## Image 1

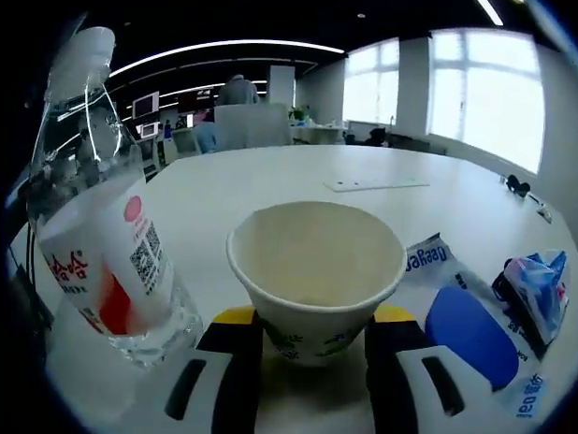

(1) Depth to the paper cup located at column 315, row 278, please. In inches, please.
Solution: 4.7
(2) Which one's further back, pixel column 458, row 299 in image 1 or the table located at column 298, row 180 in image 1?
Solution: table located at column 298, row 180 in image 1
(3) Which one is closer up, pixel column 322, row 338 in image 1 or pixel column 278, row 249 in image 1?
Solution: pixel column 322, row 338 in image 1
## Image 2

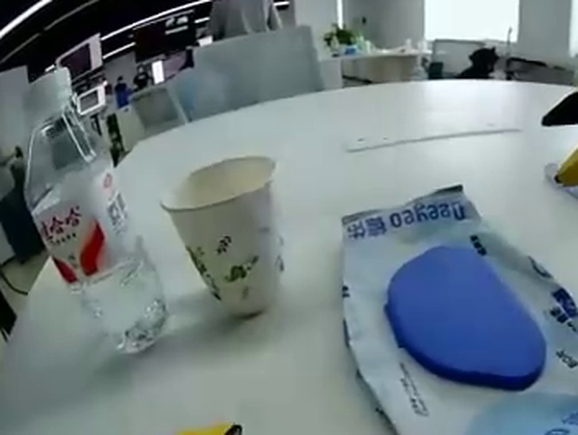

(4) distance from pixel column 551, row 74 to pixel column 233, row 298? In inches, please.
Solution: 107.4
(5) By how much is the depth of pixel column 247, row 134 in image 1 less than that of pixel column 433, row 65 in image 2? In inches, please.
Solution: 52.6
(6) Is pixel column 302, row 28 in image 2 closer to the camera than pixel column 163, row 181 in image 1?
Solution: No
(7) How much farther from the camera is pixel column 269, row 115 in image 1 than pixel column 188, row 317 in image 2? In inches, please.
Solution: 32.5
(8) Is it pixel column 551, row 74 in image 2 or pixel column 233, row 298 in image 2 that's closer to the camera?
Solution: pixel column 233, row 298 in image 2
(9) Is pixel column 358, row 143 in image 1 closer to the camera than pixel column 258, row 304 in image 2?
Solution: No
